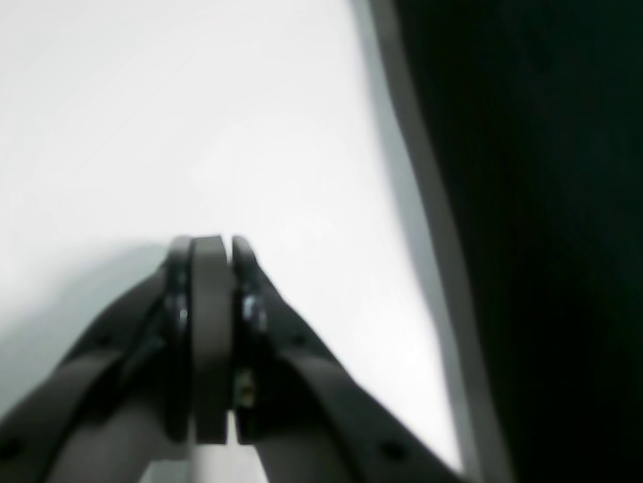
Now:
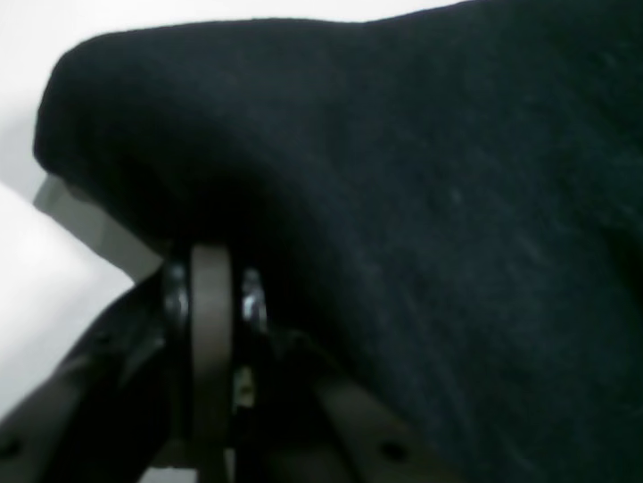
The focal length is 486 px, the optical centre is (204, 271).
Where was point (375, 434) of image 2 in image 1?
on the gripper
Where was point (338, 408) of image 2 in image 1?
on the gripper
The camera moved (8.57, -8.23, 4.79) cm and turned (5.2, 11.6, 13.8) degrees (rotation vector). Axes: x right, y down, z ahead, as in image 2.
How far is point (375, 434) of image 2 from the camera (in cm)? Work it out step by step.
In image 1: it moves with the camera, so can't triangulate
Depth by eye ≈ 6.7 cm
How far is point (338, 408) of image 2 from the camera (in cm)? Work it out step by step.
In image 1: it moves with the camera, so can't triangulate
Depth by eye ≈ 7.2 cm
